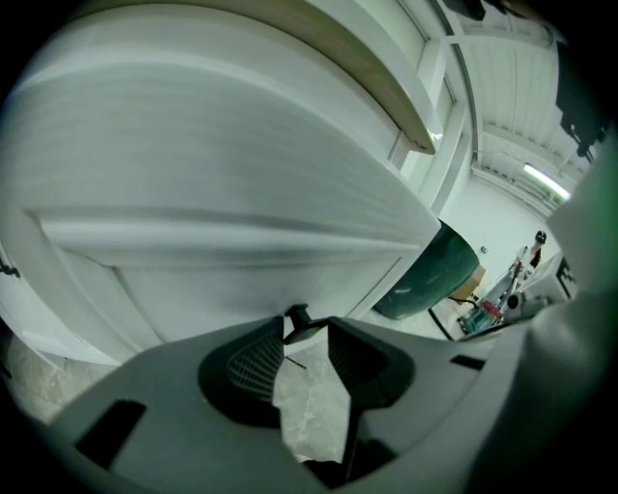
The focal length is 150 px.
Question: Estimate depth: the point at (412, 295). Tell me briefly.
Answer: From where the picture was taken, the point at (412, 295) is about 725 millimeters away.

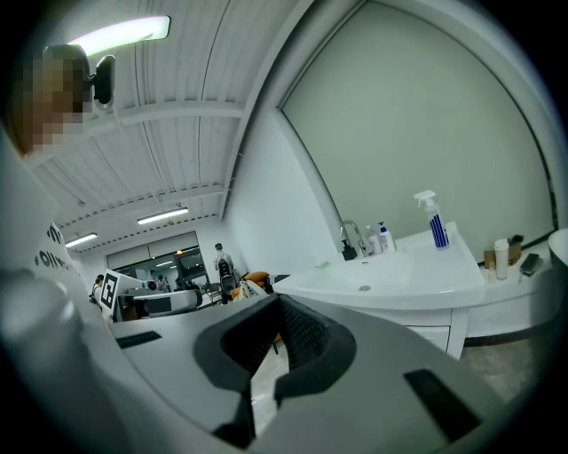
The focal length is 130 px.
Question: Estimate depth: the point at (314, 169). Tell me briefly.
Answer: From where the picture was taken, the point at (314, 169) is about 1156 millimeters away.

